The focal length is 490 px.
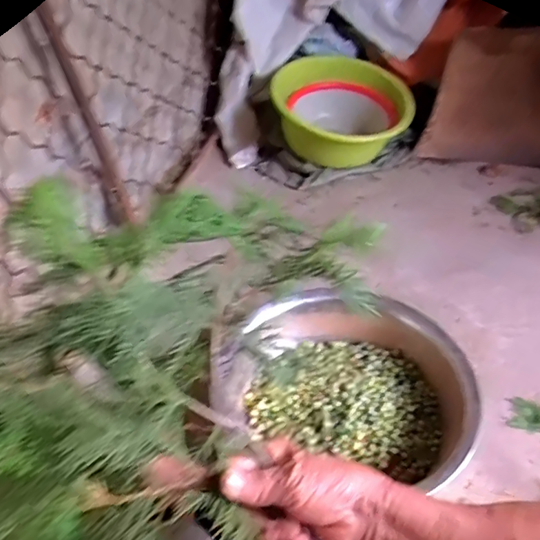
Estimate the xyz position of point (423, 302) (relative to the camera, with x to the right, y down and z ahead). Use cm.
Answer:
(38.8, 8.3, 124.7)

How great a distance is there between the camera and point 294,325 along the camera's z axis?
1.090 meters

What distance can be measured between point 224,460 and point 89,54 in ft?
3.653

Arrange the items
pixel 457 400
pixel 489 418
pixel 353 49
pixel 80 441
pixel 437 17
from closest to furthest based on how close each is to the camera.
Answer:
pixel 80 441 < pixel 457 400 < pixel 489 418 < pixel 437 17 < pixel 353 49

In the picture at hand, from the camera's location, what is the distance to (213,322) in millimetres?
394

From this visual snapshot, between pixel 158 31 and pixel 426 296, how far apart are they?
102.1 cm

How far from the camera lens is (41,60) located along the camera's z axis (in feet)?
3.339

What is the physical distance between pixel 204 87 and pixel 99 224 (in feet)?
2.141

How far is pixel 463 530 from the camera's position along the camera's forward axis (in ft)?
1.092

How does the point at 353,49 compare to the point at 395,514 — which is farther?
the point at 353,49

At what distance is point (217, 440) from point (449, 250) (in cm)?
109.0

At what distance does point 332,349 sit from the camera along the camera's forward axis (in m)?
1.033

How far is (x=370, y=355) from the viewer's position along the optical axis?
1.014m

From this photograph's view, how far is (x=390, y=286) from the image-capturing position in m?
1.277

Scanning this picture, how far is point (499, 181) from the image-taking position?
1589mm

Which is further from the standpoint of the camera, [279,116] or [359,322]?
[279,116]

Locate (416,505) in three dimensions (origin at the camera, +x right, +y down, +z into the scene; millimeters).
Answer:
(103, 166, 347)

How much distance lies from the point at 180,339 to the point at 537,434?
818 millimetres

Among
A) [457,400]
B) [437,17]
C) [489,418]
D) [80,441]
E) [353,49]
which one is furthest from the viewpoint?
[353,49]

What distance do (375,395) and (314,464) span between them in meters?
0.579

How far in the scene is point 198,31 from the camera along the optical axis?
1628 mm

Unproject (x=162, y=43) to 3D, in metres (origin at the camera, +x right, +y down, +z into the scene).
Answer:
(-0.301, -0.635, 1.377)

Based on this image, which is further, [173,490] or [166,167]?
[166,167]
